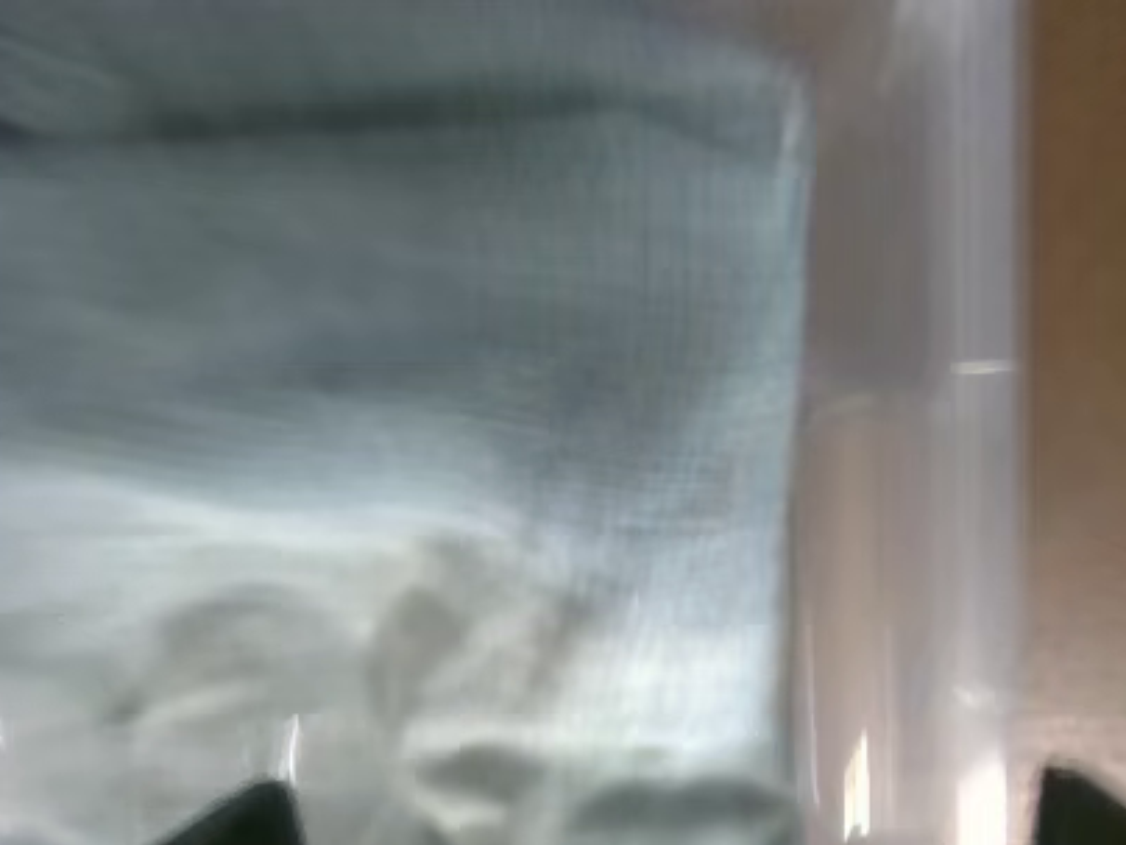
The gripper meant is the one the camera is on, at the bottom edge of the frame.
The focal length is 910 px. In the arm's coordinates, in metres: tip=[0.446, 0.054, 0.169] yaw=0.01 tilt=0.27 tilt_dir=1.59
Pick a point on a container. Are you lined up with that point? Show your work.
Container: at (907, 492)
Where the gripper would land: (636, 529)
Offset right in the picture ≈ 0.079 m
Offset up in the picture ≈ 0.011 m
Picture right, in the arm's axes = (cos(yaw), sin(yaw)) = (cos(0.01), sin(0.01)) = (1.000, 0.010)
Picture up, in the arm's axes = (-sin(yaw), cos(yaw)) = (-0.010, 1.000)
Move = offset right × picture right + offset up × picture up = 0.079 × (1.000, 0.010) + 0.011 × (-0.010, 1.000) = (0.079, 0.012) m
New position = tip + move = (0.446, 0.054) + (0.079, 0.012) = (0.525, 0.066) m
Length of the move = √(0.079² + 0.012²) = 0.080 m
Lined up (within 0.02 m)? 0.080 ≥ 0.02, so no
